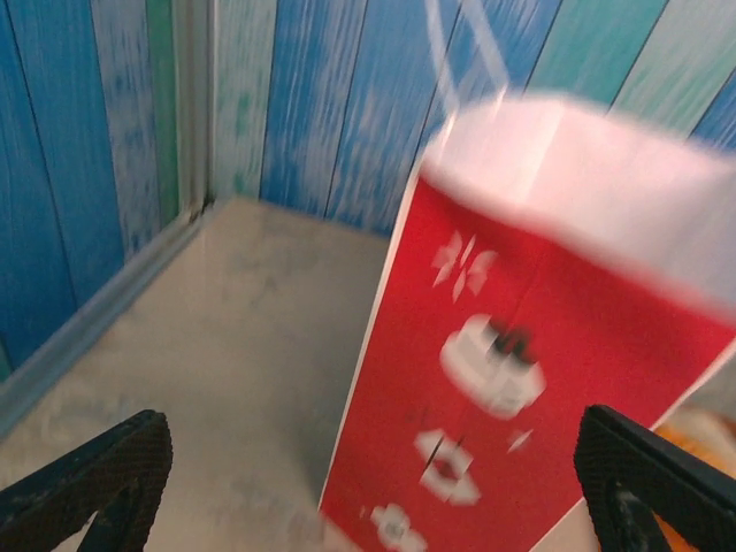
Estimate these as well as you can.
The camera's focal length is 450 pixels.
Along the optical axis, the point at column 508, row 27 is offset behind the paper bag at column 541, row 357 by 12 inches.
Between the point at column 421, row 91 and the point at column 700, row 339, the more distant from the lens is the point at column 421, row 91.
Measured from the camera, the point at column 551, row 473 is 7 inches away.
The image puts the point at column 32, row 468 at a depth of 12 inches.
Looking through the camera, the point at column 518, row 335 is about 6 inches away.
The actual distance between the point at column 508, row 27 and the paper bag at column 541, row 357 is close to 17 inches.
